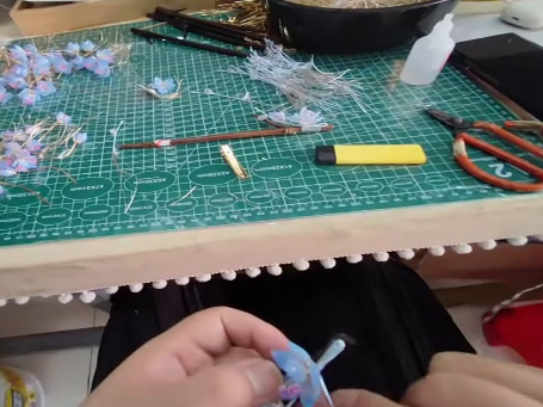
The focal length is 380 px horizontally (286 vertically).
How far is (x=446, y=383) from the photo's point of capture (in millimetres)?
140

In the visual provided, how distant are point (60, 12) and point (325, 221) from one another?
532 mm

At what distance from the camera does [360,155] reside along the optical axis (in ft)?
1.067

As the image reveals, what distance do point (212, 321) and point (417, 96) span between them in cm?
33.2

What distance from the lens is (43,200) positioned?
29.0cm

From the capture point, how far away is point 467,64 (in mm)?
405

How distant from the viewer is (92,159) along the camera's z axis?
1.052 ft

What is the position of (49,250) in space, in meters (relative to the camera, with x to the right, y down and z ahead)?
(-0.170, 0.048, 0.263)

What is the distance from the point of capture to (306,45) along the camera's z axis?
427mm

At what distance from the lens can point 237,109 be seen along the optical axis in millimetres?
369

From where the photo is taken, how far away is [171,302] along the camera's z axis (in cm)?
40.1

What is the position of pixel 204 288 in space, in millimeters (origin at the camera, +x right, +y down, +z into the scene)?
(-79, 126, 430)

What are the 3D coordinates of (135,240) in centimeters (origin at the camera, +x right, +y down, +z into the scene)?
(-10.3, 3.7, 27.2)

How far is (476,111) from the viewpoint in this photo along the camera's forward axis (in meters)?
0.371

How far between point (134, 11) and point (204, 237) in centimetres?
47.1
